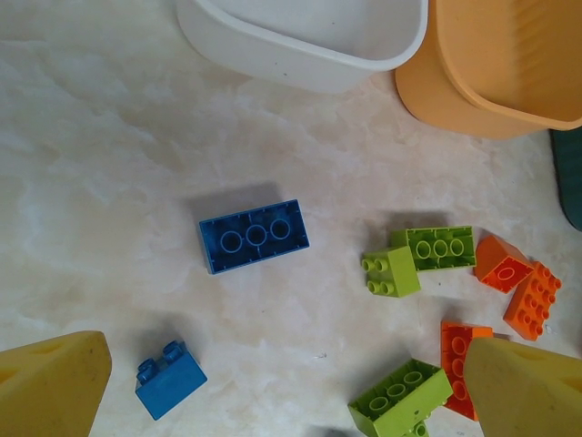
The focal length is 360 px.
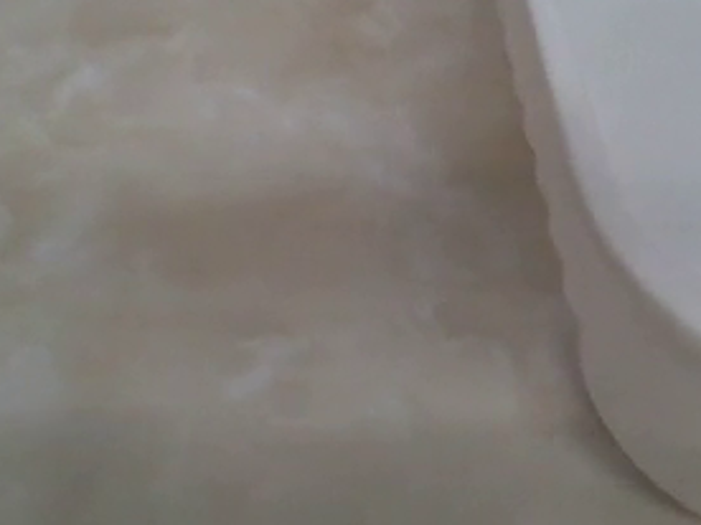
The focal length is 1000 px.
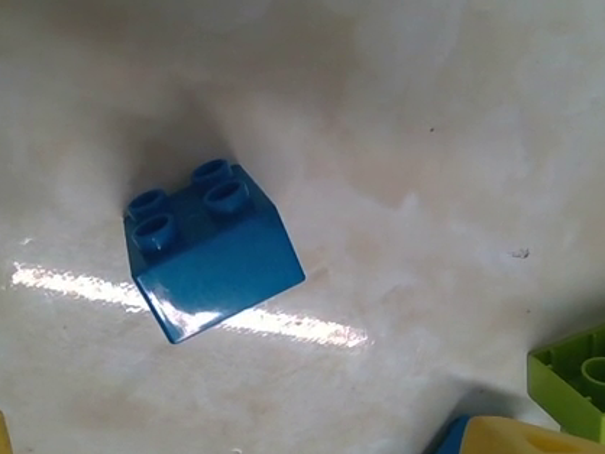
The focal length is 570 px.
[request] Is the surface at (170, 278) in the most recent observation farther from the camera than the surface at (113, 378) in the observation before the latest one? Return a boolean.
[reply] False
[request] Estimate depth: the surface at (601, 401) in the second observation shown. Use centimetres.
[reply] Approximately 18.1 cm.
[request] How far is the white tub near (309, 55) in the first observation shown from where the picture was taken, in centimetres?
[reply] Approximately 19.9 cm.
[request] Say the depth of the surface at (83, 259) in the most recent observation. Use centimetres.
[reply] Approximately 13.4 cm.
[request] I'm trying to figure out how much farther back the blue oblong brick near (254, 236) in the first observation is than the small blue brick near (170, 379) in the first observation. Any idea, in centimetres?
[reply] Approximately 3.9 cm.
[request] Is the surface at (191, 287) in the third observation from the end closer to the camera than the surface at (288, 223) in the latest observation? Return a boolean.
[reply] False
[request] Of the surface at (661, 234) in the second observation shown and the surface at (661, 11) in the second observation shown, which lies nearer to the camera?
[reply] The surface at (661, 234) in the second observation shown.
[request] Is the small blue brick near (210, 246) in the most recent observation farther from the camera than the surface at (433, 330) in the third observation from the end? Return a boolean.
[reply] False
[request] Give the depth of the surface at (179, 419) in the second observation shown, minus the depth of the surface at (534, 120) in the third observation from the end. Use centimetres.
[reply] -5.3 cm.
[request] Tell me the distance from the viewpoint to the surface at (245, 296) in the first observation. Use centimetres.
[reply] Approximately 23.3 cm.
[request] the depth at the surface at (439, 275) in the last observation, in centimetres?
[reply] Approximately 17.3 cm.
